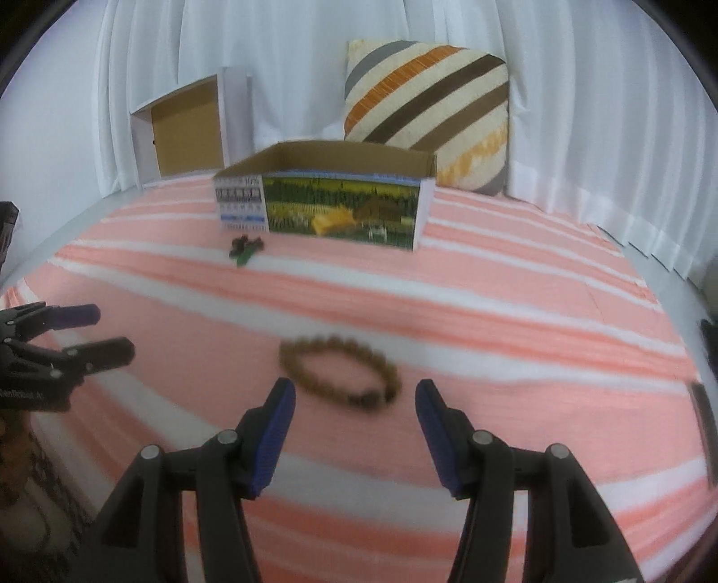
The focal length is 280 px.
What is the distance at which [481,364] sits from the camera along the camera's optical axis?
0.189 m

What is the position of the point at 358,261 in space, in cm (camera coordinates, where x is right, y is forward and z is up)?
(0.5, 29.2, 5.1)

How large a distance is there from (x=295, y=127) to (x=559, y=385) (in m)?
0.725

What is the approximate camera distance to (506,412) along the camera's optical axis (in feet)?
0.511

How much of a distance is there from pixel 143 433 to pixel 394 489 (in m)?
0.163

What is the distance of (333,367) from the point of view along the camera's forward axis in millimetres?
186

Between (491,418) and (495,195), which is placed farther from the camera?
(495,195)

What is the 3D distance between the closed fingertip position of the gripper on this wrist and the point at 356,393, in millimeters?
42

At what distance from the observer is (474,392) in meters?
0.170

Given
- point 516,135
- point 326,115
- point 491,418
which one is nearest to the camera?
point 491,418

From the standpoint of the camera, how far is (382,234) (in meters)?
0.305

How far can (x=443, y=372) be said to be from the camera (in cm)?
18.4

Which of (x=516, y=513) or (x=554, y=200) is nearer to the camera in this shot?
(x=516, y=513)

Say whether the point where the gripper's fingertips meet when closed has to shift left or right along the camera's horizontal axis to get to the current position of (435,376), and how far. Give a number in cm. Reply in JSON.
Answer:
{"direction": "right", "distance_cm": 5.5}

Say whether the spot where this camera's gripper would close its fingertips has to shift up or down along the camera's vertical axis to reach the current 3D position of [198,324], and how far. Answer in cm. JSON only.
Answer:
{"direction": "up", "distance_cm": 2.4}

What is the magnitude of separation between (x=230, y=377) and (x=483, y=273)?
272 millimetres

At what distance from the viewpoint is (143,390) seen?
156mm

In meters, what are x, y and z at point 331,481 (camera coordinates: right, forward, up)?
(-0.011, 0.126, -0.092)

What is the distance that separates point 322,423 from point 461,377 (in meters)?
0.100

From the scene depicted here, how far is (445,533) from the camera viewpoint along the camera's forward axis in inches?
3.96

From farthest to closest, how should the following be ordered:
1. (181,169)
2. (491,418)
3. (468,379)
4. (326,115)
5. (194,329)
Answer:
(181,169) → (326,115) → (194,329) → (468,379) → (491,418)

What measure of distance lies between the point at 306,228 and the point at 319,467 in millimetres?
272

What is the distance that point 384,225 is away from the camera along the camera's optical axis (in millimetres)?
298

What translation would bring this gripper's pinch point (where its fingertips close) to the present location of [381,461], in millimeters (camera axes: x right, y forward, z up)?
(14, 6, -48)

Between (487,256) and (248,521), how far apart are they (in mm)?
356

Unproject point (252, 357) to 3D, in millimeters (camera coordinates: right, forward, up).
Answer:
(-73, 190, -35)

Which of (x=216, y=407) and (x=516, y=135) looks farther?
(x=516, y=135)
